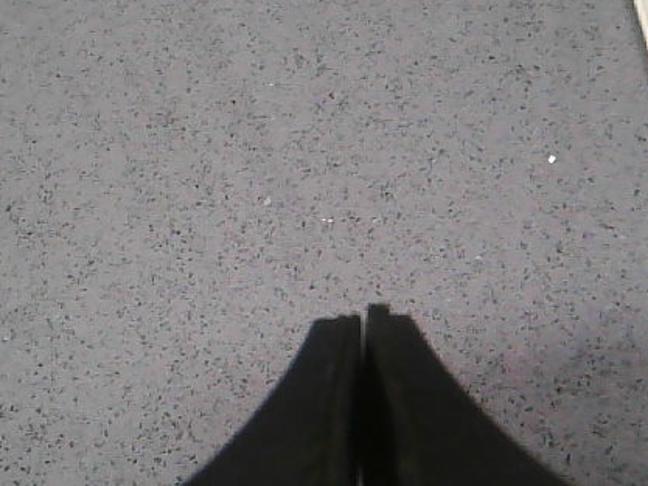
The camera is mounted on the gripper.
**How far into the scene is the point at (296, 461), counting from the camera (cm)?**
7.9

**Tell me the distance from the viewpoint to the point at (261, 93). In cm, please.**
42.4

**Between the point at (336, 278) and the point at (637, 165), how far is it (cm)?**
15.2

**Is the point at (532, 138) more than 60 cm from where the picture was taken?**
no

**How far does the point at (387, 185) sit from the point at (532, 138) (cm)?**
7.5

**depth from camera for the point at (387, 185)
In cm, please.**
38.1

